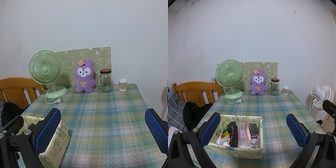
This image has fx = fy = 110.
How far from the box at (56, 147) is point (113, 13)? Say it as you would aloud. Thirty-one inches.
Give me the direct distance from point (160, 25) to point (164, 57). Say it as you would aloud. Ten inches.
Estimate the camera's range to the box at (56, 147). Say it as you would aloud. Eleven inches.
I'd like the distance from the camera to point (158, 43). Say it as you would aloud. Twenty-four inches.
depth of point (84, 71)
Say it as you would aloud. Twenty-eight inches.
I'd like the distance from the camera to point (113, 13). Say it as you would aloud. Twenty-four inches.
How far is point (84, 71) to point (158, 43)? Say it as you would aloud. Twenty-three inches.
